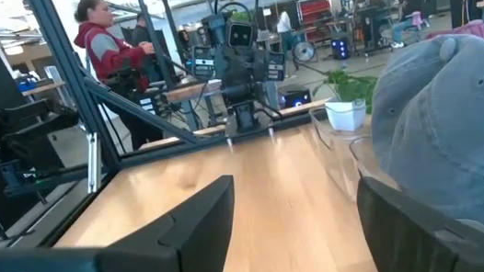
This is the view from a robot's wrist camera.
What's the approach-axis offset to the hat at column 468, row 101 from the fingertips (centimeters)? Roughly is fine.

9

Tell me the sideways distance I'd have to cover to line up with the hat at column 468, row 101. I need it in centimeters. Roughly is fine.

right: 12

